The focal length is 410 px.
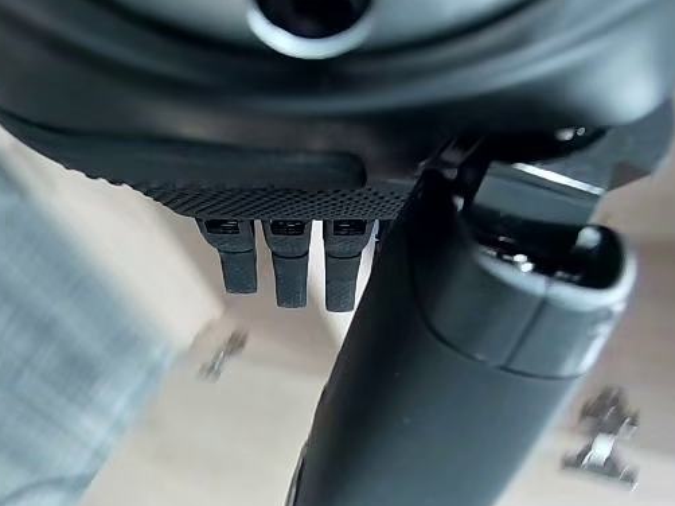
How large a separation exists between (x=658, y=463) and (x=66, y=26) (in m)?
0.46

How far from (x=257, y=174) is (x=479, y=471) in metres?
0.06

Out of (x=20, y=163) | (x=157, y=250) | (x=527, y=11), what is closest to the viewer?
(x=527, y=11)

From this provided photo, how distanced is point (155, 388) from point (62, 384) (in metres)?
0.13

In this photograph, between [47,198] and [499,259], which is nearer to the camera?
[499,259]

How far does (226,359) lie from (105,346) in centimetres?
19.7

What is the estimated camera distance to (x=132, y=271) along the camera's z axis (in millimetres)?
646

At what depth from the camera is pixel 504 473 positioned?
66 millimetres

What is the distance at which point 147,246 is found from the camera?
65.9cm

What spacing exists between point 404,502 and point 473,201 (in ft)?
0.18

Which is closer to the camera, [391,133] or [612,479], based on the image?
[391,133]

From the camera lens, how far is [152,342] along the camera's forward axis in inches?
26.78

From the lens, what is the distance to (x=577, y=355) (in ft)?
0.18

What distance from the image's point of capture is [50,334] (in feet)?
1.88

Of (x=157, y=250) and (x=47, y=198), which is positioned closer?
(x=47, y=198)

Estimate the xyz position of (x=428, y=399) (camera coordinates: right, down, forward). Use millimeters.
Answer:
(14, 22, 60)

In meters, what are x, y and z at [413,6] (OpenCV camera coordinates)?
(0.007, -0.023, 0.042)

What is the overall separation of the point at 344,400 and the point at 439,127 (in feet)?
0.15

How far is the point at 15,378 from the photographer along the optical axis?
54.1cm

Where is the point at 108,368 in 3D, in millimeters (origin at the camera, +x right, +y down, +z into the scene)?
(-366, 183, 631)

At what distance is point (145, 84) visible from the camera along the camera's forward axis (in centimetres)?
4.9

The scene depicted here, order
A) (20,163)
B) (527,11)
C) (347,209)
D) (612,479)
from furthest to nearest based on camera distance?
1. (20,163)
2. (612,479)
3. (347,209)
4. (527,11)

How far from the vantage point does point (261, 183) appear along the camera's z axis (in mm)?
64
